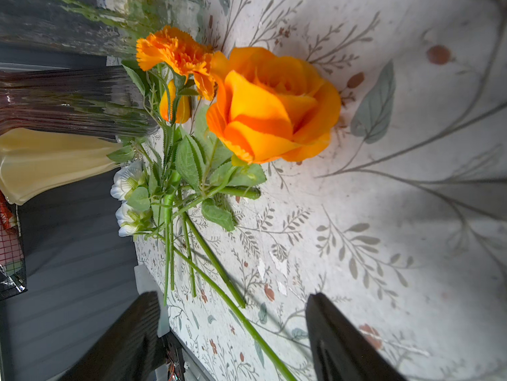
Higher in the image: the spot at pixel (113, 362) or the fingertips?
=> the fingertips
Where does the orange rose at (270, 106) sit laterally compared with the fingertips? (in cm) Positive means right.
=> 1.5
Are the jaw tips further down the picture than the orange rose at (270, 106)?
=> yes
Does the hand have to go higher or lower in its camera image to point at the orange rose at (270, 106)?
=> up
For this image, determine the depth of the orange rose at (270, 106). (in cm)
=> 9.7
